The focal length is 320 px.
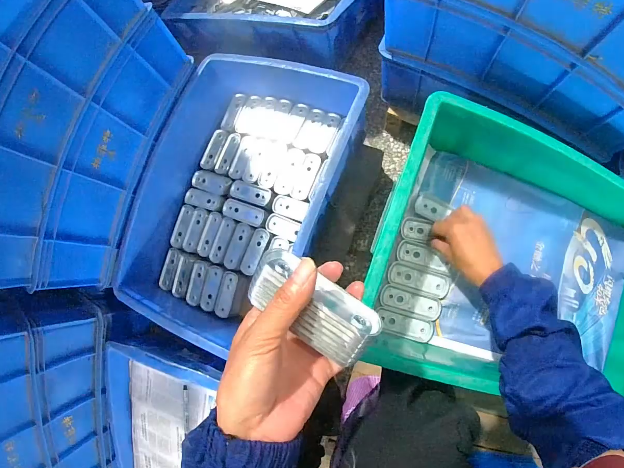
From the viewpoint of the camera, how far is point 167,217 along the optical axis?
691 mm

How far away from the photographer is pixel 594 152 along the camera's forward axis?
0.44 meters

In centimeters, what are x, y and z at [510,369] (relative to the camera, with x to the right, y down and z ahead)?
(22.1, 15.2, 28.9)

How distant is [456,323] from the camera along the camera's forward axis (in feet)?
1.49

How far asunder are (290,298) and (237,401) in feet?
0.23

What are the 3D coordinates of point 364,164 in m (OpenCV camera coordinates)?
(0.107, -0.149, 0.675)

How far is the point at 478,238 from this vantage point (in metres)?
0.37

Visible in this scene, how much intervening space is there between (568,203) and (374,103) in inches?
23.30

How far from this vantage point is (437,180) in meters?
0.49

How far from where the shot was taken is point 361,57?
0.86m

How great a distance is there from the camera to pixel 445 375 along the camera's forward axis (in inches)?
12.43

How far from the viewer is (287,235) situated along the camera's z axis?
63.3cm

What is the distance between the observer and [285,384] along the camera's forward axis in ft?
0.64

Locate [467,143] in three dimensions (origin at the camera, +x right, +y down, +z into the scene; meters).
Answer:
(0.225, -0.146, 0.434)

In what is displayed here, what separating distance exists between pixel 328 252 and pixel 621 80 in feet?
2.14
